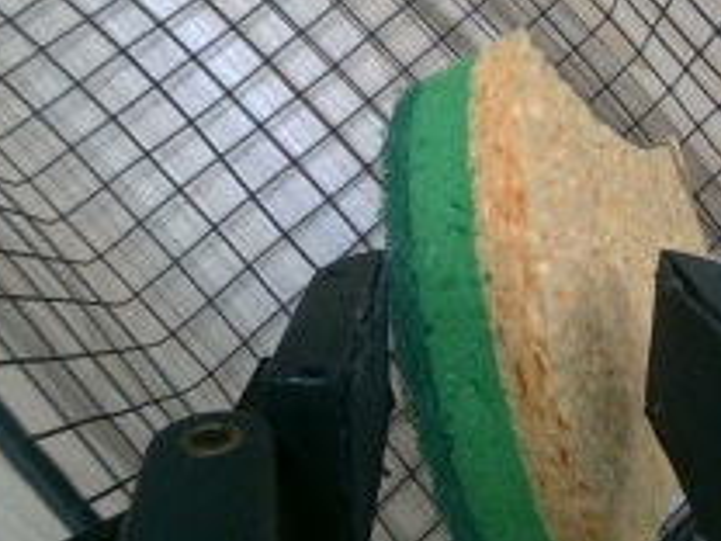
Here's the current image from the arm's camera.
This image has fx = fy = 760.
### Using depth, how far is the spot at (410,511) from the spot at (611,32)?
13.7 cm

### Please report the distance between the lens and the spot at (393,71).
20.0 cm

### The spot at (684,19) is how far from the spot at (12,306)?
19.0 cm

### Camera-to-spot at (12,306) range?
19.4 cm

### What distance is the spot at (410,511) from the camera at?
18.1 cm

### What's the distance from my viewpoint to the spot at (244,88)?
20.0 cm

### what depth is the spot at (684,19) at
19.9 cm

